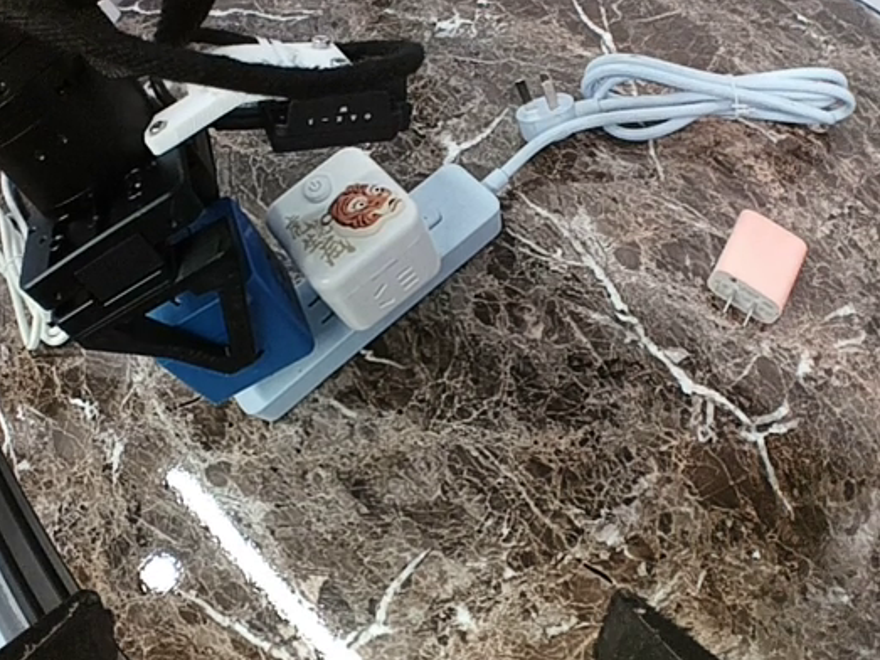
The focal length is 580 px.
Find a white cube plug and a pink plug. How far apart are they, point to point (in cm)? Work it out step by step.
White cube plug: pixel (355, 256), depth: about 23.6 cm
Pink plug: pixel (759, 266), depth: about 23.6 cm
Offset in the image plane: about 20.0 cm
Depth offset = 23.6 - 23.6 = 0.0 cm
Total distance = sqrt(offset in the image plane^2 + depth offset^2) = sqrt(20.0^2 + 0.0^2) = 20.0 cm
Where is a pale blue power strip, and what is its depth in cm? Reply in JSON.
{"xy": [443, 207], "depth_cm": 29.8}
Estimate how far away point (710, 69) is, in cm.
30.2
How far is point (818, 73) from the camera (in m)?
0.234
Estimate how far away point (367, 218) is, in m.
0.239
